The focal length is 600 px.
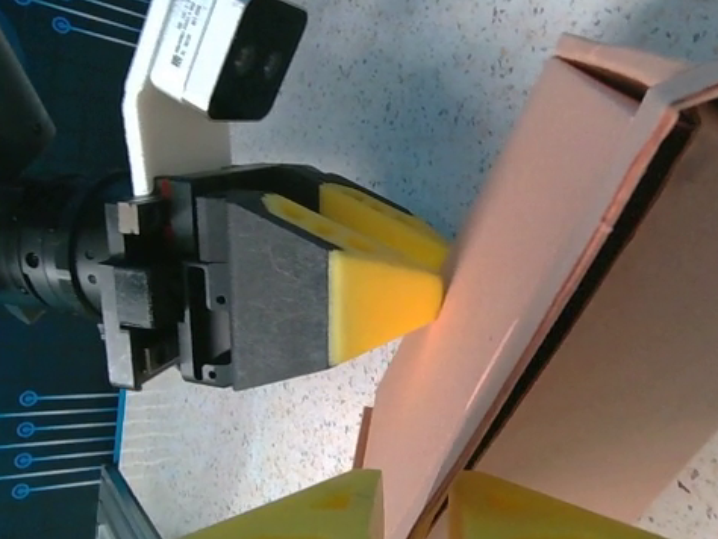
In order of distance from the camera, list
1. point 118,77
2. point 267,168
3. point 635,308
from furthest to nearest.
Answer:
point 118,77, point 267,168, point 635,308

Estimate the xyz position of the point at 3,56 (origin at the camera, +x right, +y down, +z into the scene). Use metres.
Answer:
(-0.120, -0.072, 0.211)

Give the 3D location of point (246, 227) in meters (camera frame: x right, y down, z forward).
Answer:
(-0.032, -0.012, 0.173)

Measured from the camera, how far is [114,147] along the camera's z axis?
744mm

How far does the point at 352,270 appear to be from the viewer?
0.17 m

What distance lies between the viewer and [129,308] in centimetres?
18.3

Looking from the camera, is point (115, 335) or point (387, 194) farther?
point (387, 194)

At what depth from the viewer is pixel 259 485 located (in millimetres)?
388

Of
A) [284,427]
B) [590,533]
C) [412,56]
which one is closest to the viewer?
[590,533]

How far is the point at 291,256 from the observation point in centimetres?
17.0

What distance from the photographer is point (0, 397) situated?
0.70 m

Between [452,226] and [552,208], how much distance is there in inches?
5.20

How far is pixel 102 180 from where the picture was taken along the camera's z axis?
0.23 metres

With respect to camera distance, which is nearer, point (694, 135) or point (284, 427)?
point (694, 135)

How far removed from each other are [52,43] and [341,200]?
631 mm

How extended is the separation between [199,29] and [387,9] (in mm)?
158

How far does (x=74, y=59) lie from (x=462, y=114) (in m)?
0.62

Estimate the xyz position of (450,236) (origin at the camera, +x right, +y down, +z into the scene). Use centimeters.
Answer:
(4.0, -1.4, 25.3)

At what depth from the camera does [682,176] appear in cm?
9.0

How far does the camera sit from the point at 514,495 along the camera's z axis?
7.8 cm

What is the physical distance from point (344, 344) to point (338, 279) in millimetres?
19

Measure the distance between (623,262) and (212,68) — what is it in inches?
5.20

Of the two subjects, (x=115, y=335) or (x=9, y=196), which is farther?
(x=9, y=196)
